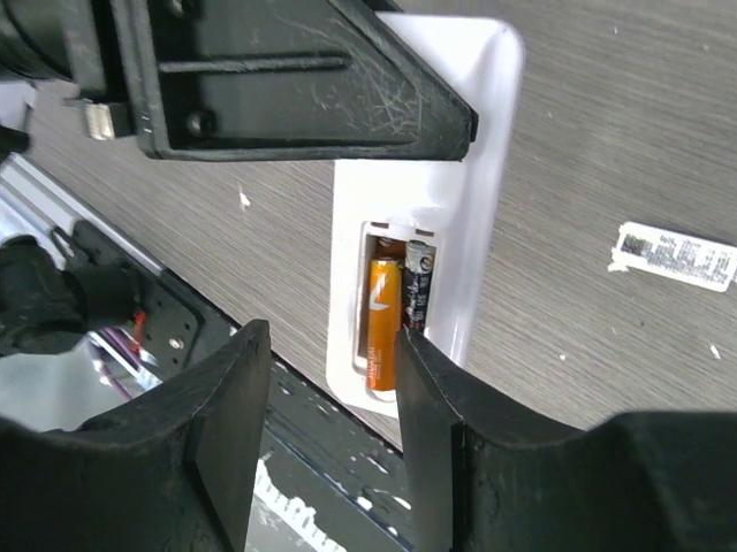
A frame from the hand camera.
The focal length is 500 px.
### Using depth, how far is the spot at pixel <542, 429> from the spot at pixel <32, 261>? Answer in a sentence.
That's roughly 426 millimetres.

### I'd like to know the distance between the spot at pixel <693, 147> and the spot at pixel <678, 262>. Answer in a sentence.
It's about 61 millimetres.

### Which of the spot at pixel <693, 147> and the spot at pixel <317, 171> is at the greater distance from the camera? Answer in a sentence.
I'd go with the spot at pixel <317, 171>.

